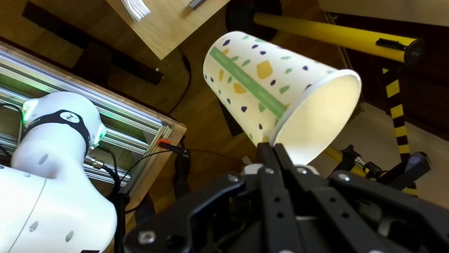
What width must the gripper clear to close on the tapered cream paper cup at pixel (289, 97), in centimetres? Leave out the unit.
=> 7
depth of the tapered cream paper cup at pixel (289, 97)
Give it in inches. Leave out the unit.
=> 6
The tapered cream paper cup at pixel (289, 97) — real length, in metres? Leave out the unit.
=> 0.13
